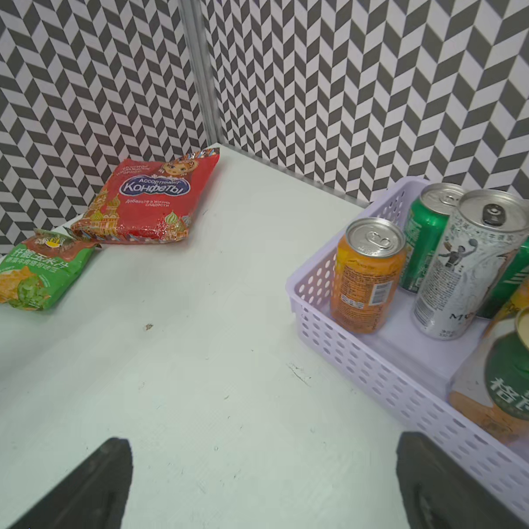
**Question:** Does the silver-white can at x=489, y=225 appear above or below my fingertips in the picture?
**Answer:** Above.

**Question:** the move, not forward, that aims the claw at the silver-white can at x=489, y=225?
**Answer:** 19.5 centimetres right; 1.6 centimetres up.

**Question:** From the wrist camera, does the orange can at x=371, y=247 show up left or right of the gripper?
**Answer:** Right.

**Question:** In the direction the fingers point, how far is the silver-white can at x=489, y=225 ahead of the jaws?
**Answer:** ~17.2 centimetres.

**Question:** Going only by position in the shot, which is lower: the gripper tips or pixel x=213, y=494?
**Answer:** Pixel x=213, y=494.

